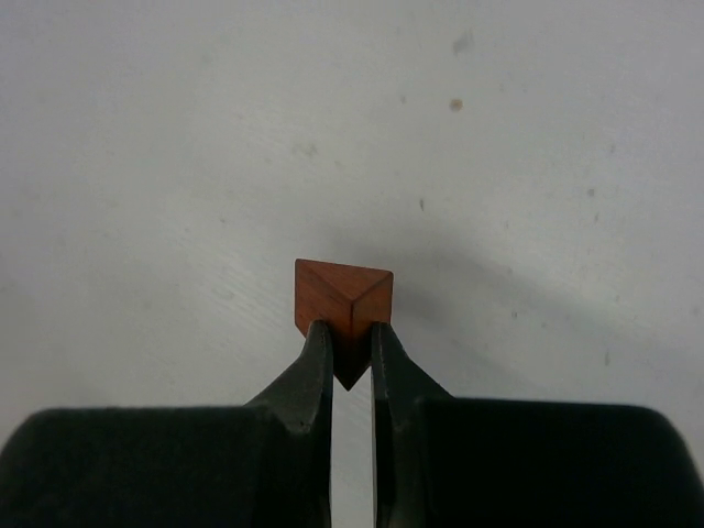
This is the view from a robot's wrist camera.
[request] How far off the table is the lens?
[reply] 19.0 centimetres
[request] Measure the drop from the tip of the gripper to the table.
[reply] 4.6 centimetres
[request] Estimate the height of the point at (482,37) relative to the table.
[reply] 0.0 centimetres
